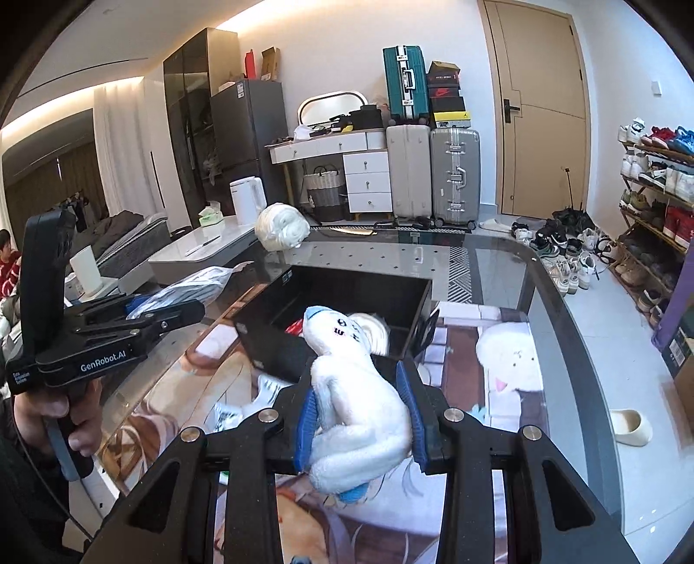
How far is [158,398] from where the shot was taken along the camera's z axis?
0.802 feet

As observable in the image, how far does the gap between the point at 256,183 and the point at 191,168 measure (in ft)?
6.576

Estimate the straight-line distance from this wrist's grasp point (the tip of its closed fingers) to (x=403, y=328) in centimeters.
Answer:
18.9

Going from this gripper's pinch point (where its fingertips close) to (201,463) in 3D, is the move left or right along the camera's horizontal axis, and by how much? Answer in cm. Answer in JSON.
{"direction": "left", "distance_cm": 4.7}

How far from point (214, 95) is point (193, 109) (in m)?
0.474

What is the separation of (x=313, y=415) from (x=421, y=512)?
138 millimetres

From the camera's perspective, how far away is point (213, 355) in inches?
12.10

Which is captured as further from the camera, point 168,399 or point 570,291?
point 570,291

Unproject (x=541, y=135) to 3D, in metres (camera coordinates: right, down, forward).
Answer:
(1.526, -1.391, 1.520)

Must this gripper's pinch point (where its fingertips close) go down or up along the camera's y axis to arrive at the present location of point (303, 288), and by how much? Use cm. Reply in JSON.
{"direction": "up", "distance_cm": 5.2}

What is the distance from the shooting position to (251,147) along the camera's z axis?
1.870 meters

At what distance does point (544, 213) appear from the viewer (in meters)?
1.881

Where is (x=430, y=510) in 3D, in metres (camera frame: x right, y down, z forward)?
(0.051, 0.154, 0.145)

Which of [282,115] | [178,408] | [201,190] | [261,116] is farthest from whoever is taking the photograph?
[201,190]

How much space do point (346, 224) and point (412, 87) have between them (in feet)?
3.965

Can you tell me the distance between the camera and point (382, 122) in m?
1.659

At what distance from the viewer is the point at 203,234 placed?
3.964 ft

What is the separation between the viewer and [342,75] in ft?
5.652

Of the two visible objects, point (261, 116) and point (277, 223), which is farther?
point (261, 116)

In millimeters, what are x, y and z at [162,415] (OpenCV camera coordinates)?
(-228, 133, 223)

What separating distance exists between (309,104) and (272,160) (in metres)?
0.666

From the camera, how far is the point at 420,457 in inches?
2.70

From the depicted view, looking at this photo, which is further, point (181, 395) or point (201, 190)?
point (201, 190)

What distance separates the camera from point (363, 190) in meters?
1.914

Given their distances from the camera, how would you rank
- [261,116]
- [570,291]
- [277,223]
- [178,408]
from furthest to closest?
1. [261,116]
2. [570,291]
3. [277,223]
4. [178,408]

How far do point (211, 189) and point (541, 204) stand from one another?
3247 mm

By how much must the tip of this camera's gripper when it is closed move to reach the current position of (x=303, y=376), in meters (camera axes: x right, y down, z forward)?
(-0.024, -0.006, -0.027)
